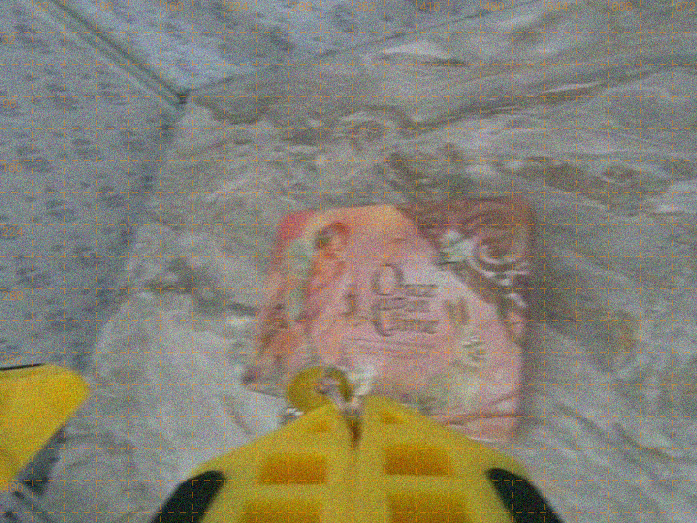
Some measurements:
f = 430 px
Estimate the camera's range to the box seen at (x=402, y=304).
341 mm
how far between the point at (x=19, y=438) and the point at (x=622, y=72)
541 mm
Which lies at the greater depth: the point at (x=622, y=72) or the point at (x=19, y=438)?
The point at (x=622, y=72)
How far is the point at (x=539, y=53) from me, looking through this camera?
450 mm
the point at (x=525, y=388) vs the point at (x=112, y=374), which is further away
The point at (x=112, y=374)
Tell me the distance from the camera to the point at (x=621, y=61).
401 mm
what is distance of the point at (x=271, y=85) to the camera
678 mm
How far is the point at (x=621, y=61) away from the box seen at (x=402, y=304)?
318 mm
